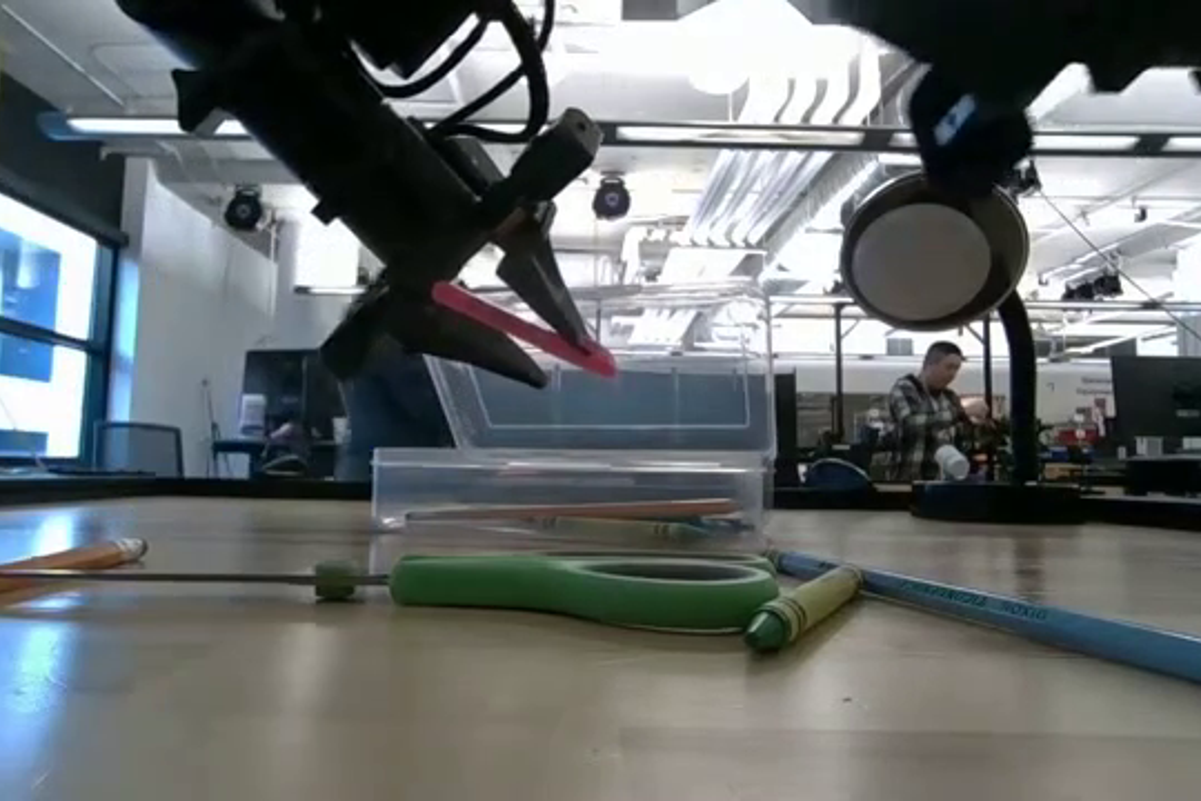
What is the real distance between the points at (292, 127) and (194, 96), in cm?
4.2
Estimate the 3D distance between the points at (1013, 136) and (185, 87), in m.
0.344
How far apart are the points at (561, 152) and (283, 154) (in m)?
0.127
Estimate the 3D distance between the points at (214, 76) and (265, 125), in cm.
2.7
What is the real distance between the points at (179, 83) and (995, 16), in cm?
32.2
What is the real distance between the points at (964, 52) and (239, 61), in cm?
27.9
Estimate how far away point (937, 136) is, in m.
0.323
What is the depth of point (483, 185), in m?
0.366
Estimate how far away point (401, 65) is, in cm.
34.6
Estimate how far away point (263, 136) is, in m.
0.324
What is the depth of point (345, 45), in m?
0.374
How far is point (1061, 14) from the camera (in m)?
0.255
